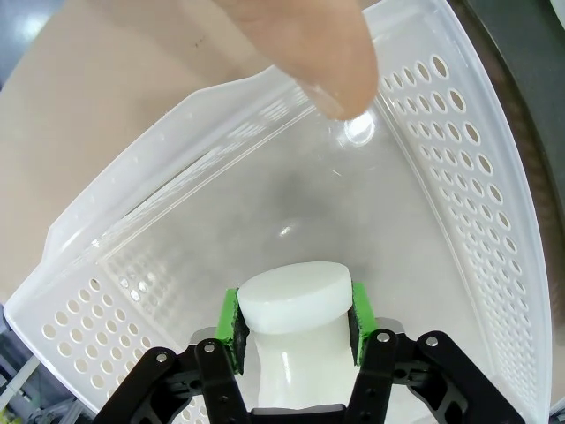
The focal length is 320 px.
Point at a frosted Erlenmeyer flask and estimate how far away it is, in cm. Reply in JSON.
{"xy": [291, 344], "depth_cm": 12.5}
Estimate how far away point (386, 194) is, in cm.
15.6
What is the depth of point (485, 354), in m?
0.196
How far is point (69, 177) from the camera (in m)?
0.157
